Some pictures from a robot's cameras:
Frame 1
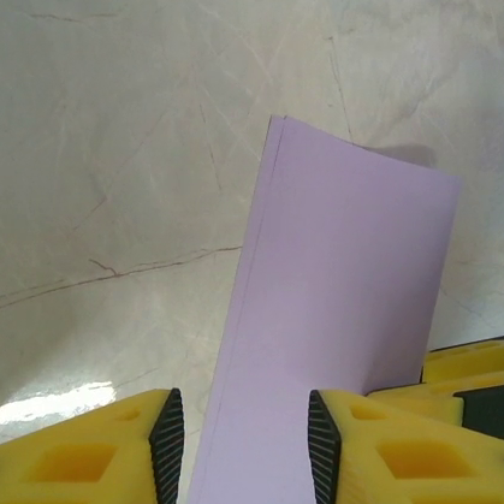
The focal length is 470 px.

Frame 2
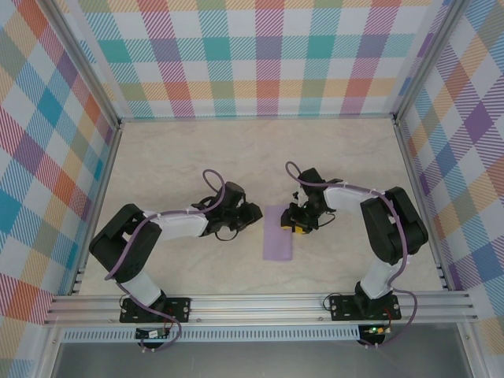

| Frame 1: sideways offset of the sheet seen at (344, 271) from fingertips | Right: 0.04m |
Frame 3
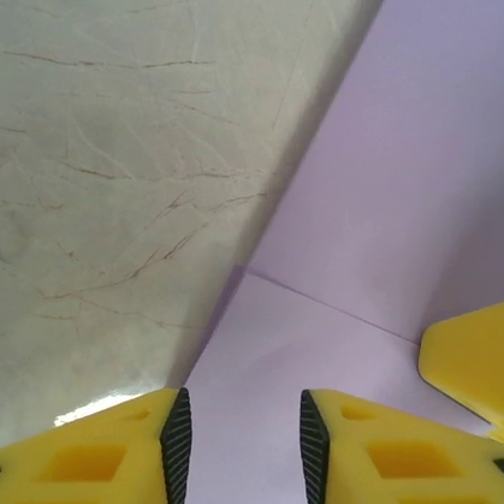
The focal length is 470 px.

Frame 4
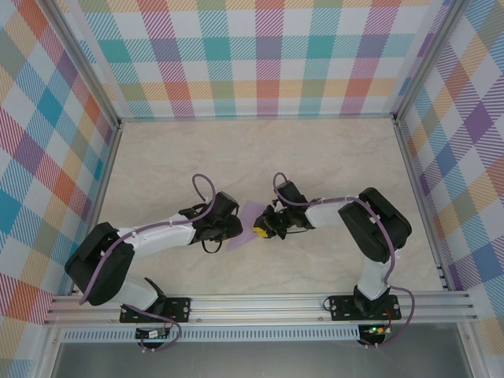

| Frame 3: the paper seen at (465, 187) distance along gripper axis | 0.07m |
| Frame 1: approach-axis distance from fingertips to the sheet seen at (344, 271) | 0.08m |
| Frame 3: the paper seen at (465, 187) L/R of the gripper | Right |
